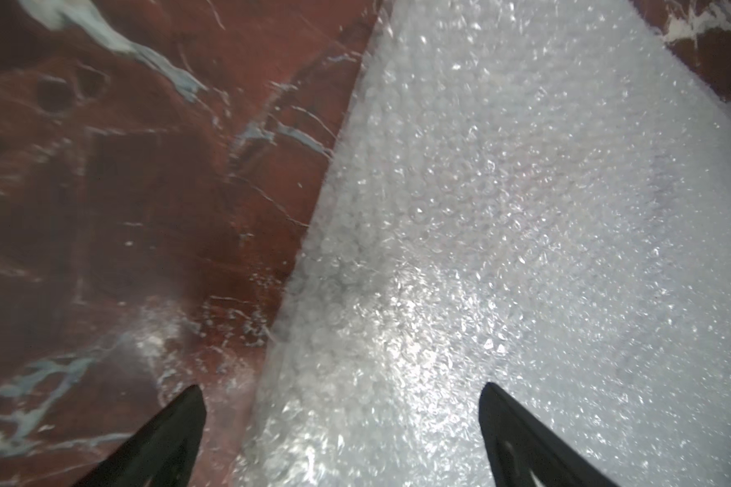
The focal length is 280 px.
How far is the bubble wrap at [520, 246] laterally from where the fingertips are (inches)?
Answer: 4.1 inches to the right
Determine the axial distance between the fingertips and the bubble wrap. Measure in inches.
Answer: 3.1 inches
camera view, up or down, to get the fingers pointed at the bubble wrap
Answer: up
